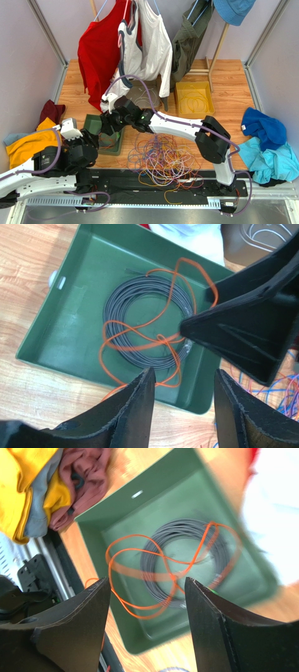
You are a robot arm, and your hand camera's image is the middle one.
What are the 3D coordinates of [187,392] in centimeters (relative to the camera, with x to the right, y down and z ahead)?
(5.1, 7.5, 34.6)

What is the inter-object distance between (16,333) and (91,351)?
0.266 feet

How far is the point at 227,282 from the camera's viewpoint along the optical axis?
232 mm

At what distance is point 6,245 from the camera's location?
333mm

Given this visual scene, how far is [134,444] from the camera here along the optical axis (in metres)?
0.089

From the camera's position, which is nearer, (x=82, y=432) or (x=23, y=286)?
(x=82, y=432)

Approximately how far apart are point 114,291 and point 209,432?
22.1cm

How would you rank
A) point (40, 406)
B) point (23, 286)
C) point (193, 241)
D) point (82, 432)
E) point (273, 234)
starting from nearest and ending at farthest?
1. point (82, 432)
2. point (40, 406)
3. point (23, 286)
4. point (193, 241)
5. point (273, 234)

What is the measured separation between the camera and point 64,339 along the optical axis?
32.5 centimetres

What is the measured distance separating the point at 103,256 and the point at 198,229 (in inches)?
4.99

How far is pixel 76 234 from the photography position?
28.4cm

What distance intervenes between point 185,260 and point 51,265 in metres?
0.163

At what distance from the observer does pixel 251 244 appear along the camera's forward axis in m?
0.361

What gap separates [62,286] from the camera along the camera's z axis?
0.309 metres

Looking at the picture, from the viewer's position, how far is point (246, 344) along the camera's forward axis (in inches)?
6.95

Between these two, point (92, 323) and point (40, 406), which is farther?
point (92, 323)

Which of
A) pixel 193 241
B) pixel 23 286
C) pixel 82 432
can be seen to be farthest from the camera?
pixel 193 241

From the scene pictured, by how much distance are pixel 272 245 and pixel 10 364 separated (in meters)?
0.424

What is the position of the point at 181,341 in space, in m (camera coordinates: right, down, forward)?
(0.044, 0.008, 0.358)

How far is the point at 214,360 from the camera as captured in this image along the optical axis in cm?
32.2

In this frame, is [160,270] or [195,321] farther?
[160,270]

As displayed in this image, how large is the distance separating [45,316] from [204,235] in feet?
0.742

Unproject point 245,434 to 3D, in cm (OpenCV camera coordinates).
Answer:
(2.6, 2.7, 7.0)
